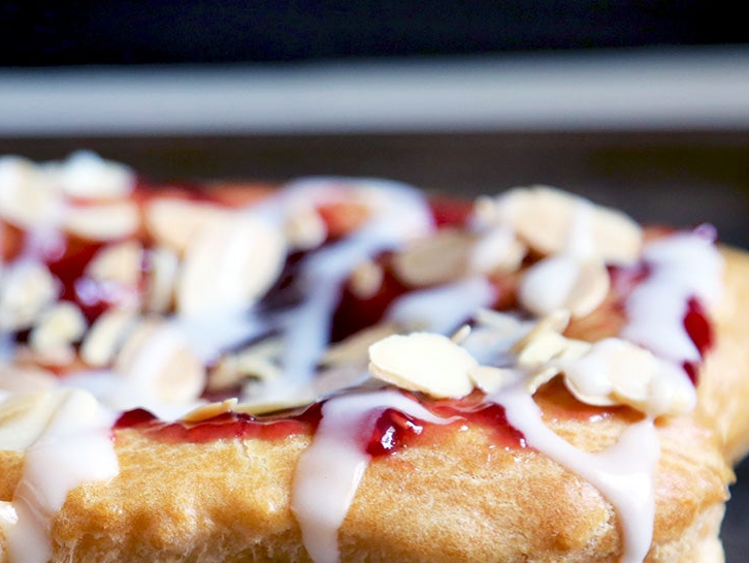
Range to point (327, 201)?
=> 31.2 cm
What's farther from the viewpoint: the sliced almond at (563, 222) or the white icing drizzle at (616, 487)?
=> The sliced almond
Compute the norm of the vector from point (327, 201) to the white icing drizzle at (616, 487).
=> 9.1 cm
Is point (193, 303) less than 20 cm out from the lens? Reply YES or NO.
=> NO
